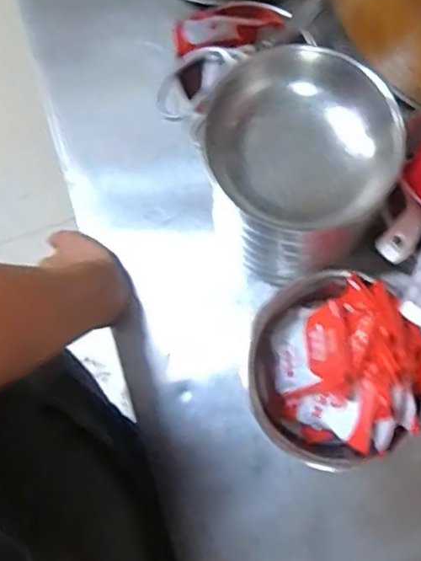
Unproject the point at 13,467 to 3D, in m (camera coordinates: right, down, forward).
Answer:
(-0.125, 0.118, 0.459)

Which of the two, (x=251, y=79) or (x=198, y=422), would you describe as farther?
(x=198, y=422)

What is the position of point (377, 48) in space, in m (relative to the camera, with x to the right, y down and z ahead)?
(0.161, -0.223, 0.604)

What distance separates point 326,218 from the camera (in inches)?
17.89

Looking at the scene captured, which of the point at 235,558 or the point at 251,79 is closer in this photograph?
the point at 251,79

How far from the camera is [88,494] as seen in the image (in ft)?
1.629

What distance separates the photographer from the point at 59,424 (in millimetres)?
510

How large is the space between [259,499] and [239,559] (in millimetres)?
51

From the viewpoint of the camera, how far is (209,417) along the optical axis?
0.623m

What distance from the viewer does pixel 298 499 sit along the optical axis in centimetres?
59.5

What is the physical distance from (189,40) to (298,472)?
16.05 inches

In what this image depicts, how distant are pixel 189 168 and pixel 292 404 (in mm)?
249

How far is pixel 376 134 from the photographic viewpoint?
42.6 cm

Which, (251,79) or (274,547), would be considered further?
(274,547)

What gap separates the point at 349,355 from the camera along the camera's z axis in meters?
0.537

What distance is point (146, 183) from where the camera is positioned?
0.680 metres

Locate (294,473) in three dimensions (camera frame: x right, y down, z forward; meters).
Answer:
(0.075, 0.166, 0.597)

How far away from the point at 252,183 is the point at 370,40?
0.225 metres

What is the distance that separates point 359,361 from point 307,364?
0.170 ft

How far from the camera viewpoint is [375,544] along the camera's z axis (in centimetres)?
58.7

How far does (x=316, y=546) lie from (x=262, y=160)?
0.334 metres
